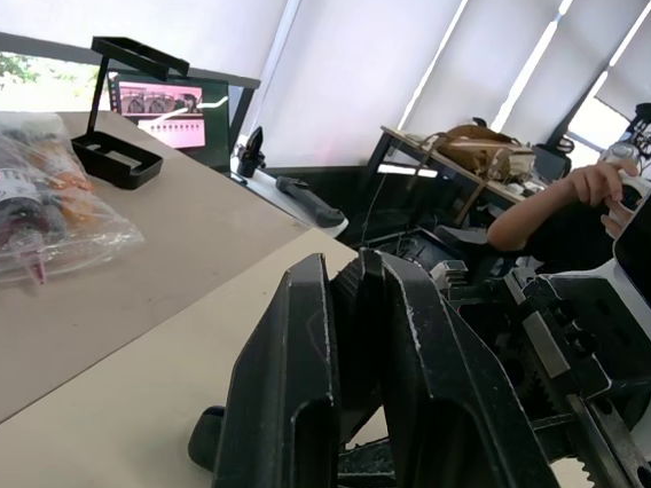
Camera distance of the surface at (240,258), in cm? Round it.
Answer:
47 centimeters
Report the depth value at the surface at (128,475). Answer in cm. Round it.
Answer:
23 centimeters
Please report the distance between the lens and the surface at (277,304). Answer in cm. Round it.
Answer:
8 centimeters
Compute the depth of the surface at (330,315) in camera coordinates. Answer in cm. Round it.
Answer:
7 centimeters
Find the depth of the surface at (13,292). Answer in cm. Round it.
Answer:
30 centimeters
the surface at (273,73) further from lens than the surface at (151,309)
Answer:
Yes
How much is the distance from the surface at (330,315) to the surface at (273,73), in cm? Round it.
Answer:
143 centimeters
